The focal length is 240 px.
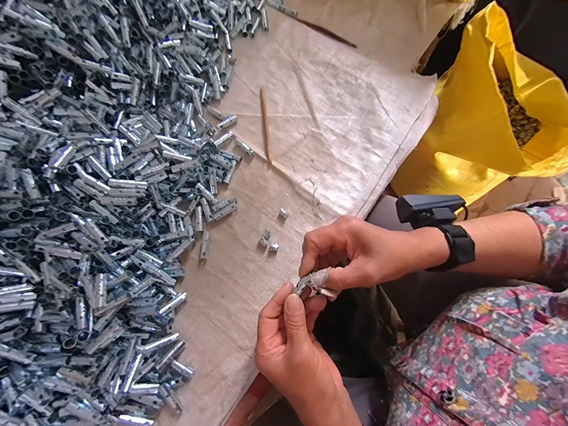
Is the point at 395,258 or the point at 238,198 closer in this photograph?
the point at 395,258

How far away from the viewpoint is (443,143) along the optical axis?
1.451ft

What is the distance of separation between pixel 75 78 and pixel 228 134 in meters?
0.225

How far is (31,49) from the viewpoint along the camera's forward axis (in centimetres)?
31.8

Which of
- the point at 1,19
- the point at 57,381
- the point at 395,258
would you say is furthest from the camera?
the point at 1,19

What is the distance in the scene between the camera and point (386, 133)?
37.8 cm

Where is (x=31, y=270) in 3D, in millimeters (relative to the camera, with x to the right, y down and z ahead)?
(-310, 70, 293)

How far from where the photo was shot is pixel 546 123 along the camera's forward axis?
1.585 ft

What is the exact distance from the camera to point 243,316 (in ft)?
1.076

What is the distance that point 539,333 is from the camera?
8.32 inches

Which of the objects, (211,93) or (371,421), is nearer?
(371,421)

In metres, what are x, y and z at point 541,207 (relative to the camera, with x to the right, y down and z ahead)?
(0.290, -0.006, 0.270)

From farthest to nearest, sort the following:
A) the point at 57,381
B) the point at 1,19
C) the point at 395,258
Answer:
the point at 1,19, the point at 57,381, the point at 395,258

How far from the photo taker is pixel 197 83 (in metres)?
0.400

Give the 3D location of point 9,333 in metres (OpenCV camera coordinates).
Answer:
(-0.320, 0.140, 0.278)

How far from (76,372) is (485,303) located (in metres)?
0.468

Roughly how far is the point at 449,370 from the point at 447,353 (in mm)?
18

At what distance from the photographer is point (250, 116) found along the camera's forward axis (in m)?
0.406

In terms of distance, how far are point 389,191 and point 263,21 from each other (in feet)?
2.100

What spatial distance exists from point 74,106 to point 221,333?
0.374 m

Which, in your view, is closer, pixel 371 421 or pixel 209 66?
pixel 371 421

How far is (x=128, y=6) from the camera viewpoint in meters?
0.371

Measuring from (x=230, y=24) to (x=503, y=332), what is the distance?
58.2 centimetres
